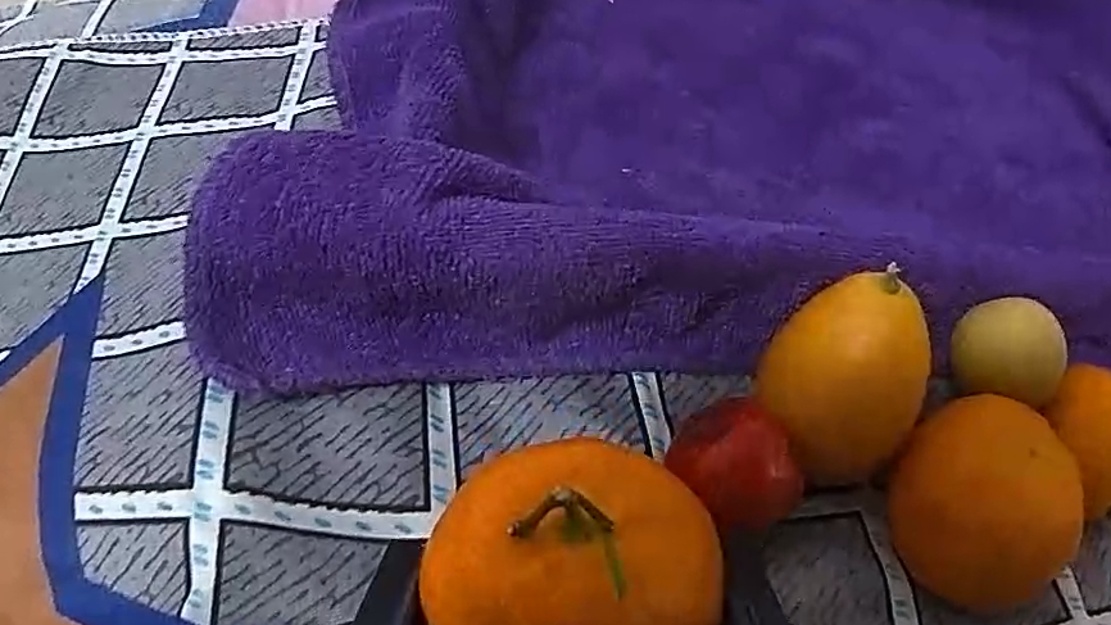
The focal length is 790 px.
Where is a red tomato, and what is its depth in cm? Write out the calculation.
Pixel: (728, 453)
Edge pixels: (697, 415), (785, 515)
Size in the image = sqrt((785 - 697)^2 + (515 - 415)^2) = 133 px
True size ≈ 2.4 cm
Depth = focal length * true size / size in the image = 790 * 2.4 / 133 = 14.3 cm
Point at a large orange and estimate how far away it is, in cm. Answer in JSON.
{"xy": [571, 574], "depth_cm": 9.2}
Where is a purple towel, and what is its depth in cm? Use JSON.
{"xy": [635, 111], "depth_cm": 21.1}
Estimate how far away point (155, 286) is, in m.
0.156
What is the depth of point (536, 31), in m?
0.229
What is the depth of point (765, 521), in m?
0.134
